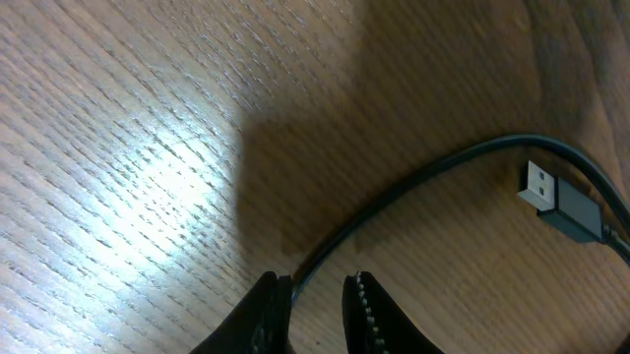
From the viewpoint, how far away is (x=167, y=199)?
9.8cm

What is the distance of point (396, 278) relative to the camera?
0.379 ft

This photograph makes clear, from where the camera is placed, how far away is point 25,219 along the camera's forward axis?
9.5 cm

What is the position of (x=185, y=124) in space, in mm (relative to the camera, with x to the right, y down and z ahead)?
(-38, -15, 92)

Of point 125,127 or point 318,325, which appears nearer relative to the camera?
point 125,127

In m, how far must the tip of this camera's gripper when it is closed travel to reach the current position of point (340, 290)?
0.02

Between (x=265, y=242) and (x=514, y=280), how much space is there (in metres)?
0.10

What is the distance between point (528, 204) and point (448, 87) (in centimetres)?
5.3

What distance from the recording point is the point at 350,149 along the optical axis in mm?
100

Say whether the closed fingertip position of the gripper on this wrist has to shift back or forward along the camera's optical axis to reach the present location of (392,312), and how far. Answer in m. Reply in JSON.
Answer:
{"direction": "back", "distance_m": 0.026}

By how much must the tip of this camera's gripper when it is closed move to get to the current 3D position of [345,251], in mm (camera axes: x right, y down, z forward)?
(10, -8, 15)

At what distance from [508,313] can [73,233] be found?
0.16m

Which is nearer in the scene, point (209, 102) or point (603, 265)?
point (209, 102)

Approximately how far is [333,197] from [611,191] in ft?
0.33

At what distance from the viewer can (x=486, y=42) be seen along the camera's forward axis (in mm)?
94

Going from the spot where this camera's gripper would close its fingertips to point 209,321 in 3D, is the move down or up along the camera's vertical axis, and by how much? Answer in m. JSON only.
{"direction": "down", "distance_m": 0.017}

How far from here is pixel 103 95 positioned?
0.09m

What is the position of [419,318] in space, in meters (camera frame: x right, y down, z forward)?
(0.039, 0.054, 0.122)

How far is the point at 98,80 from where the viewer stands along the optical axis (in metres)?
0.09

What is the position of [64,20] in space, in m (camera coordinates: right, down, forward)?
(-0.065, -0.041, 0.082)

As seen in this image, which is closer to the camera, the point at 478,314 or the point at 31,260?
the point at 31,260

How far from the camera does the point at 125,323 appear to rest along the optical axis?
0.11 meters

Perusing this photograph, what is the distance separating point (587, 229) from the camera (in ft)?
0.34

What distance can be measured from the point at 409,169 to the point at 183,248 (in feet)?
0.26

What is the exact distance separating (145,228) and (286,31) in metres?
0.07
